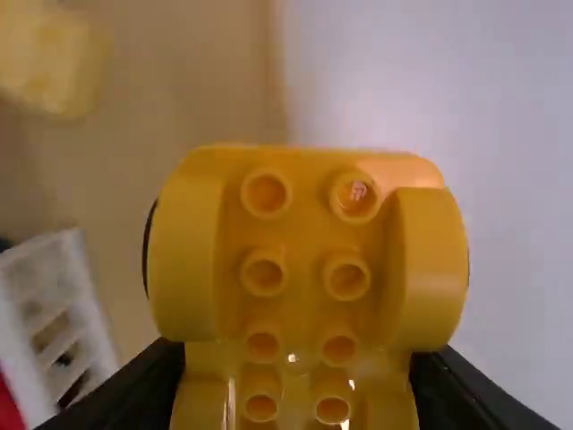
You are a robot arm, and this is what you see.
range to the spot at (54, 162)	14.5 cm
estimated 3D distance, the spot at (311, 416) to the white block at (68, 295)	12.8 cm
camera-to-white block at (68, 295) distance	15.2 cm
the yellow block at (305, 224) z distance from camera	6.4 cm
